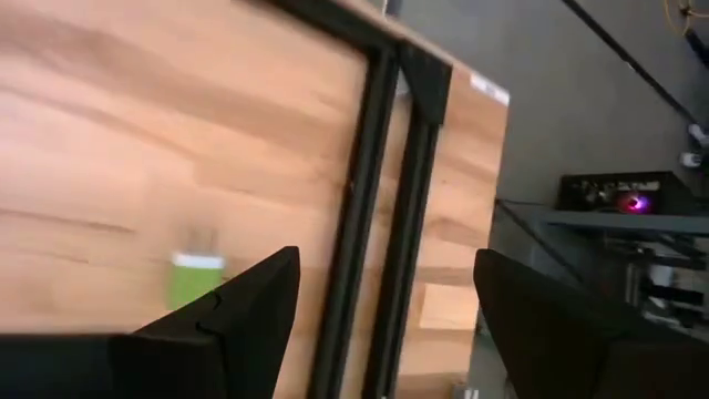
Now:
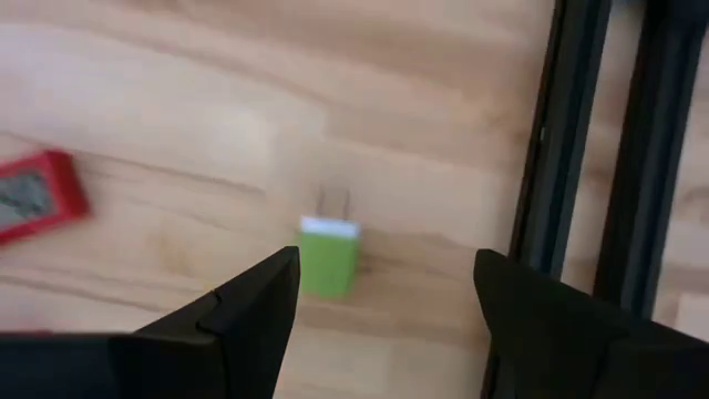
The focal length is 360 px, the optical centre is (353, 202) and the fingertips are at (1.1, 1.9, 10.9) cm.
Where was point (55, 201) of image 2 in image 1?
out of view
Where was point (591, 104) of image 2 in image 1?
[381, 165]
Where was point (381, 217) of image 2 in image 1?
[239, 249]
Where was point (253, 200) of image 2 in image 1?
[128, 239]
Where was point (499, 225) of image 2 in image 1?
[322, 250]
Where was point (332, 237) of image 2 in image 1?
[201, 268]
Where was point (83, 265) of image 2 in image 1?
out of view
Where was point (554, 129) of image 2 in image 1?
[359, 182]
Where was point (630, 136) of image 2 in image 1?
[402, 187]
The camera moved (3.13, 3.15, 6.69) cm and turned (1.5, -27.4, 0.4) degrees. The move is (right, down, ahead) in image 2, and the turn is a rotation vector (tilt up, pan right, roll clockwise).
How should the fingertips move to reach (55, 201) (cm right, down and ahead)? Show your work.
Match in image 1: out of view, so can't triangulate
Depth by eye ≈ 17.1 cm
Right of the camera ≈ -14.3 cm
Down from the camera ≈ 0.0 cm
From the fingertips = (right, down, depth) - fingertips = (-14.3, 0.0, 17.1) - (1.1, 1.9, 10.9) = (-15.4, -1.9, 6.2) cm
If I closed now, would that point be between the fingertips? no
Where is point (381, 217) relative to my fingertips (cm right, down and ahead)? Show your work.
Match in image 1: (239, 249)
Lens distortion: small
Corrected for the turn = (239, 249) rotated by (-1.5, 27.4, -0.4) degrees = (416, 257)
Shift in y = 257 - 217 = 40 px
Pixels from centre = 257 - 202 = 55 px
Depth = (focal length × move down - pixels from centre × move ahead) / shift = (360 × 3.15 - 55 × 6.69) / 40 = (1134 - 367.95) / 40 = 766.05 / 40 = 19.2 cm
Right of the camera = (x - centre x) × depth / focal length = (381 - 353) × 19.2 / 360 = 1.5 cm
Down from the camera = (y - centre y) × depth / focal length = (217 - 202) × 19.2 / 360 = 0.8 cm
From the fingertips = (right, down, depth) - fingertips = (1.5, 0.8, 19.2) - (1.1, 1.9, 10.9) = (0.4, -1.1, 8.3) cm
If I closed now, would that point be between the fingertips? no
